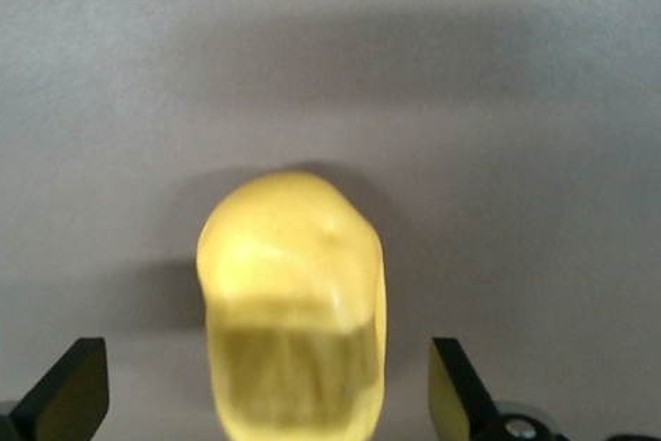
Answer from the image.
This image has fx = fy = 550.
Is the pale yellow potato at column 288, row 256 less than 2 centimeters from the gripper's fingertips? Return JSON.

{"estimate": false}

